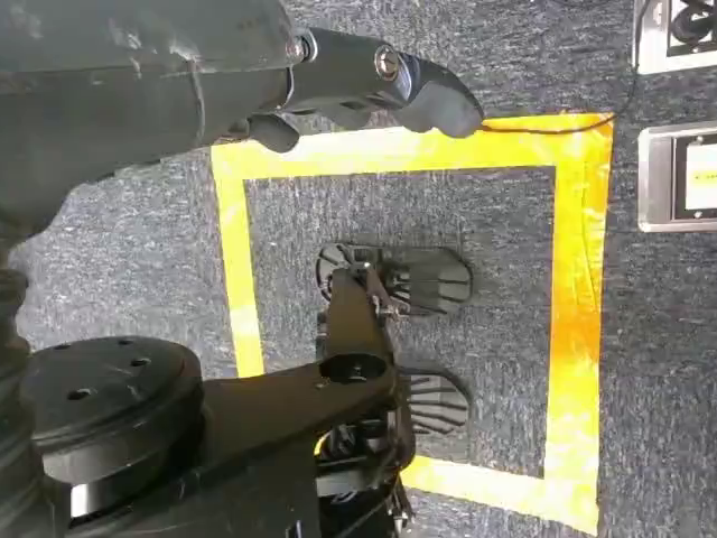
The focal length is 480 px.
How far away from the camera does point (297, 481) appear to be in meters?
0.245

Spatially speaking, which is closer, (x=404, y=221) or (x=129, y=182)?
(x=404, y=221)

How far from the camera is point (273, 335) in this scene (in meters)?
0.779

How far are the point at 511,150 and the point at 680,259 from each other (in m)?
0.220

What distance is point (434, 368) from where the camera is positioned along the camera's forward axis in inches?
26.07

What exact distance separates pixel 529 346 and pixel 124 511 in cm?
51.5

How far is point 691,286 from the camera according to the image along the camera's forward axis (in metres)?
0.514

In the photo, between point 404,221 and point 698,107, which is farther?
point 404,221

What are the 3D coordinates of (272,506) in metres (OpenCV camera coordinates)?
(-0.043, 0.118, 0.237)

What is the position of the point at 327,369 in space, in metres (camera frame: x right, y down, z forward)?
(-0.021, 0.067, 0.323)

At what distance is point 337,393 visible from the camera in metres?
0.282

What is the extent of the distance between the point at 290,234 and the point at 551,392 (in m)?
0.424

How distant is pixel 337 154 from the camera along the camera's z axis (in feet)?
2.185

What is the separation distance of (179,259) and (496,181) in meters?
0.552

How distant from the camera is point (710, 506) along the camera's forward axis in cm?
54.9

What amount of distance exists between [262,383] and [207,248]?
1.843ft

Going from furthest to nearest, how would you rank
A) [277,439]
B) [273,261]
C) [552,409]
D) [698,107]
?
[273,261] > [552,409] > [698,107] > [277,439]

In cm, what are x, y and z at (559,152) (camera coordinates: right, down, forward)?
(22.9, -13.3, 54.3)

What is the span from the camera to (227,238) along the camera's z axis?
2.566ft

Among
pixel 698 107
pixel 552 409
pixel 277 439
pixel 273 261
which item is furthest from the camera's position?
pixel 273 261

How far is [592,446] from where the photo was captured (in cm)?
59.3

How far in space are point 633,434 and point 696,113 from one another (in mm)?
370

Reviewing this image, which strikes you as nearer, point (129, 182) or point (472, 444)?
point (472, 444)
